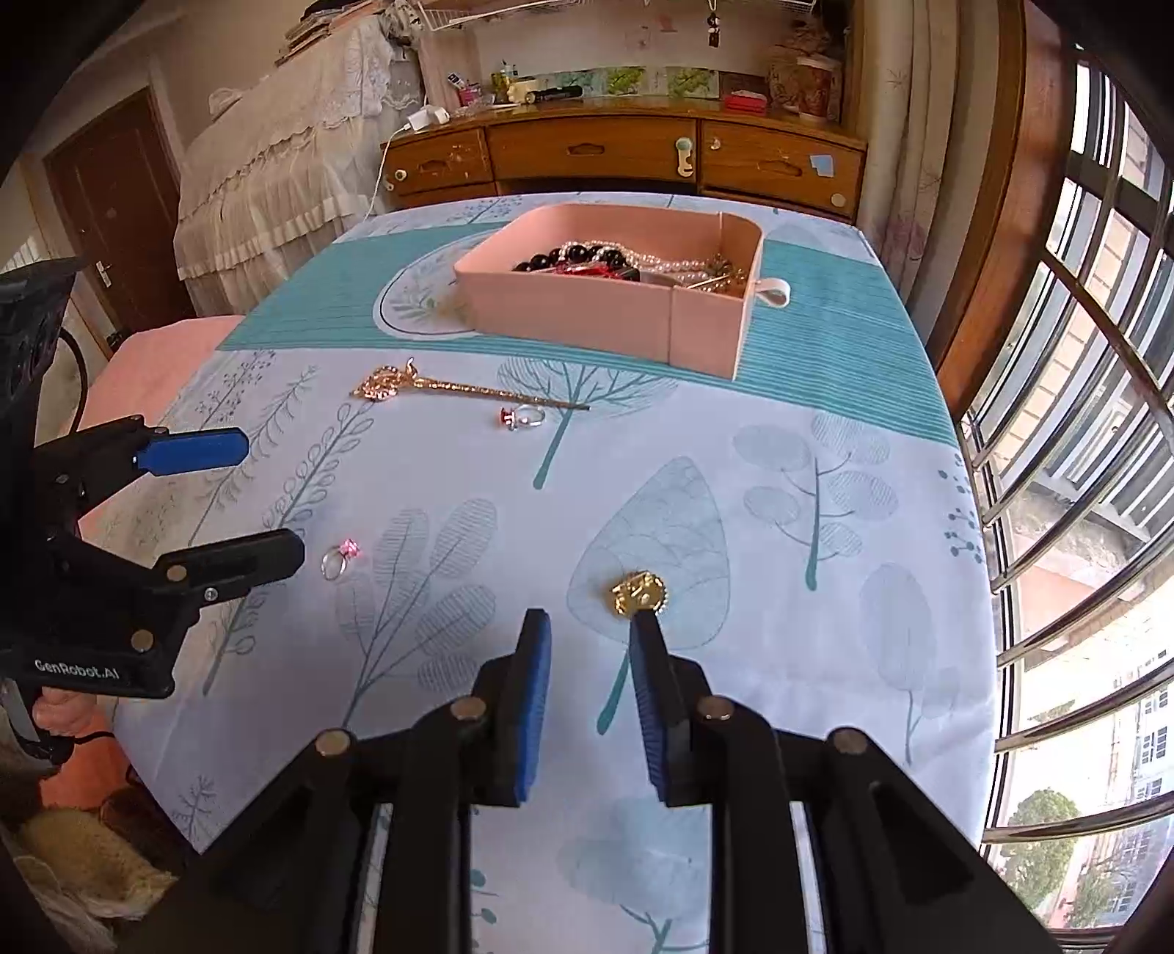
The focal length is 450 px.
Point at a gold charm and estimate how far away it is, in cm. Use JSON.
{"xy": [636, 591], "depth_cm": 16.2}
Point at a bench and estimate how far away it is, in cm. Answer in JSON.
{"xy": [807, 514], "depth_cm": 17.5}
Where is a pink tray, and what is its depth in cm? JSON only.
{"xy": [587, 323], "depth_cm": 23.4}
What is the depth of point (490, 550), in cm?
18.0
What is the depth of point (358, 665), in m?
0.155
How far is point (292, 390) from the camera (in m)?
0.269
